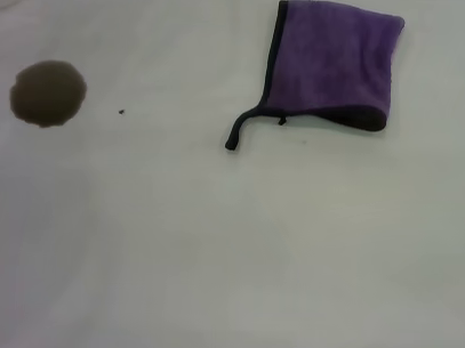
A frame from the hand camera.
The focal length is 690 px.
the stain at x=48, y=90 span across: 0.058 meters
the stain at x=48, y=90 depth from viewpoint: 0.574 meters
